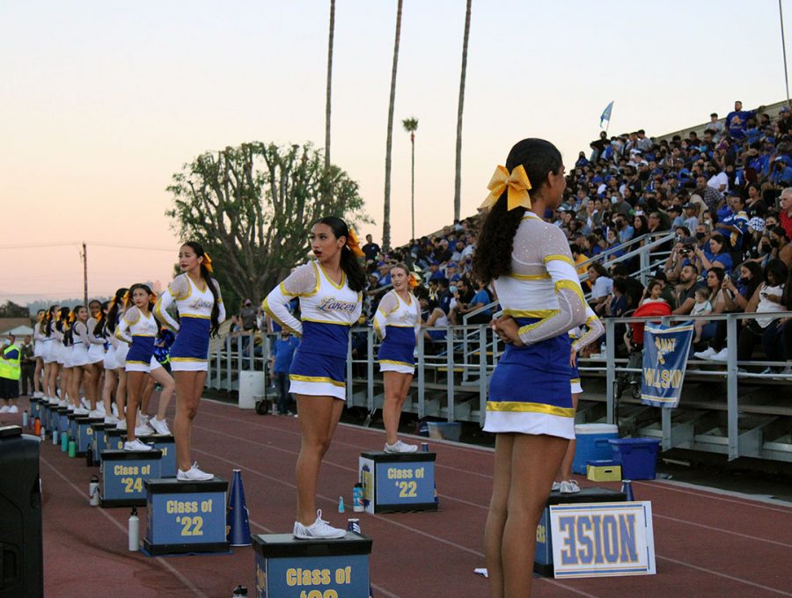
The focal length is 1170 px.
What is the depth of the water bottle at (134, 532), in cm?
850.0
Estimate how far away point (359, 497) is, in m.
10.62
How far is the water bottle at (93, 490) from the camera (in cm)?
1095.3
